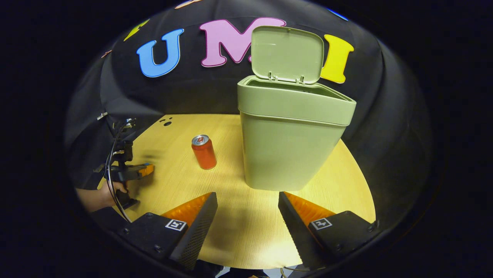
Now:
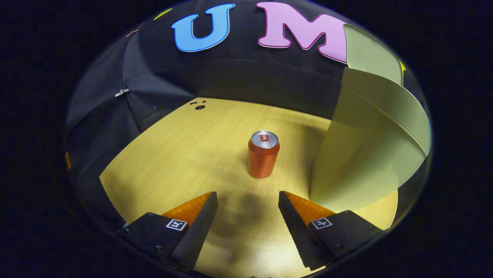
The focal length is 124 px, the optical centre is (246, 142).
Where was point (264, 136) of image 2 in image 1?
[200, 137]
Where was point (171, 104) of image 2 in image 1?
[144, 123]
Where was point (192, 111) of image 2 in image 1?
[161, 127]
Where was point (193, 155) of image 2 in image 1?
[164, 160]
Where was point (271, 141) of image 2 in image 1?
[204, 140]
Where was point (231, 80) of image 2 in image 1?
[187, 98]
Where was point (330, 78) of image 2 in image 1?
hidden
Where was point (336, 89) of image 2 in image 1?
hidden
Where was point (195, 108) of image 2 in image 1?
[164, 124]
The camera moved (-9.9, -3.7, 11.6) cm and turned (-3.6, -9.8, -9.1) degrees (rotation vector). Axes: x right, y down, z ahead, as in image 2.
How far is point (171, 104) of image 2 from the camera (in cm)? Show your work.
Match in image 1: (144, 123)
Lens distortion: too large to triangulate
Depth by eye: about 64.4 cm
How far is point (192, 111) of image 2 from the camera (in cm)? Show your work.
Match in image 1: (161, 127)
Lens distortion: too large to triangulate
Depth by eye: about 54.9 cm
